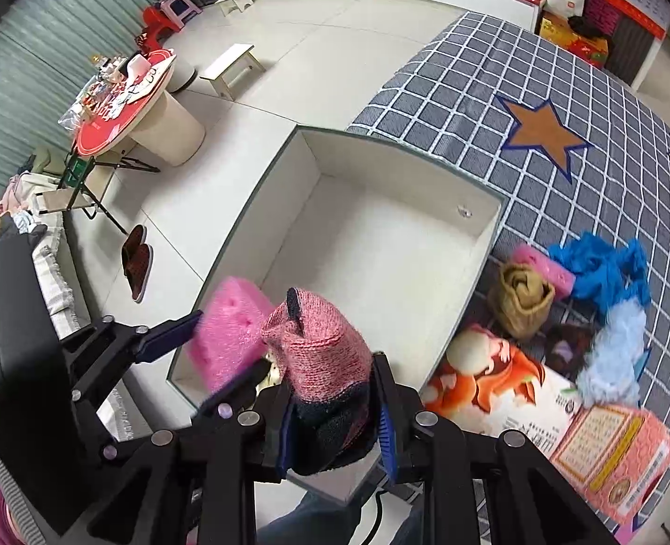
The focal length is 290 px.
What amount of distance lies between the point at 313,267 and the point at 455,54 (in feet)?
1.34

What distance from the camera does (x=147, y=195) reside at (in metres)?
1.26

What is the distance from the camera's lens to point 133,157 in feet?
4.44

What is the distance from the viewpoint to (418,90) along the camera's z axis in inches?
13.32

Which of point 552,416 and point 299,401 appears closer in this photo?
point 299,401

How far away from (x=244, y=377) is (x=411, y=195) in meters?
0.24

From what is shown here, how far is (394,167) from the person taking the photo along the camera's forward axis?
256mm

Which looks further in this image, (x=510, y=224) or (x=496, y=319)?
(x=510, y=224)

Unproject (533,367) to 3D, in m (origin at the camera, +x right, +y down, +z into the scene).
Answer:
(0.167, 0.078, 0.192)

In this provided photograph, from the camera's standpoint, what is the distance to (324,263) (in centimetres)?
32.1

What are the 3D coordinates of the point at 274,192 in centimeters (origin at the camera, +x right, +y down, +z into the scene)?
(-5.9, -7.8, 27.3)

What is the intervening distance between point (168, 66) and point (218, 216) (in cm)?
73.2

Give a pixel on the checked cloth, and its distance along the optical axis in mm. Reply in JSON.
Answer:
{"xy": [500, 76], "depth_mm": 320}

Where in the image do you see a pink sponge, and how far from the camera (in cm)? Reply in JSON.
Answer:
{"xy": [545, 271], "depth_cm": 21.9}

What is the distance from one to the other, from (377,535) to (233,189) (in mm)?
1401

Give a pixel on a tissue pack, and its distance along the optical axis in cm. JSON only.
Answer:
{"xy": [500, 391], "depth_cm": 19.3}

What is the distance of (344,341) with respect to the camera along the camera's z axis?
9.4 cm

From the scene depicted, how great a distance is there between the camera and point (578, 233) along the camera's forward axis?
25.4 cm

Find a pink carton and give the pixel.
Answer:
[613,461]

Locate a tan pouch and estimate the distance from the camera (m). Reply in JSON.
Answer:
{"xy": [524, 304], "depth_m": 0.206}

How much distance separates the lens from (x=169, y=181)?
4.042 ft

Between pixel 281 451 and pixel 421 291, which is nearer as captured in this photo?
pixel 281 451
